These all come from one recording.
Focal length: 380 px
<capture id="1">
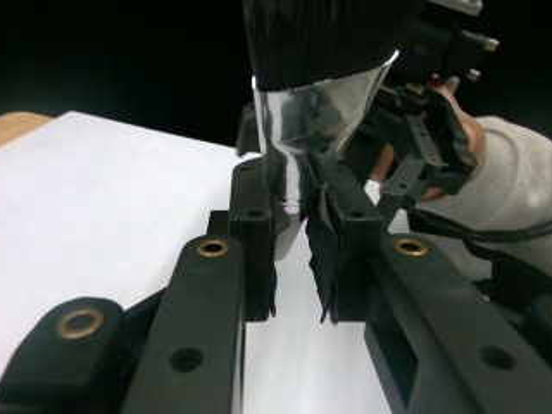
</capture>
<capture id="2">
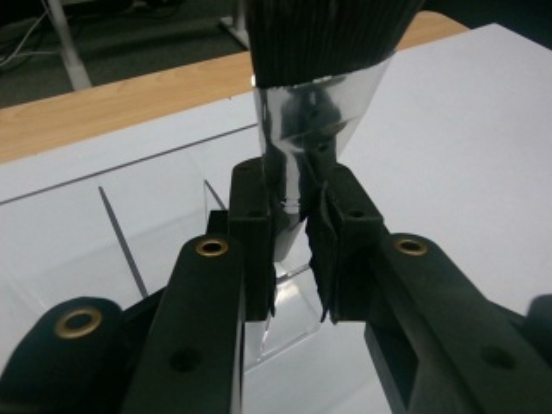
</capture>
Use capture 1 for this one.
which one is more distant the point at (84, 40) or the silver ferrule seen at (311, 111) the point at (84, 40)
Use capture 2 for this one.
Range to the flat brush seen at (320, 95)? 67 millimeters
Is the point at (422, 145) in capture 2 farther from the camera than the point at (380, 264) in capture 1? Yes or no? yes
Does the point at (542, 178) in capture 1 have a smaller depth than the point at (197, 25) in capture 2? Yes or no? yes
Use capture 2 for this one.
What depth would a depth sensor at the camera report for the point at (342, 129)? 77 millimeters
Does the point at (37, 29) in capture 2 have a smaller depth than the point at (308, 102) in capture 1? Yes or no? no
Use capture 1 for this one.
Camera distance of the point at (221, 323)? 57 millimeters
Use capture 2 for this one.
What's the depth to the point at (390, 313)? 77 millimeters
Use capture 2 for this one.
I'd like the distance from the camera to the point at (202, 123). 310 millimeters
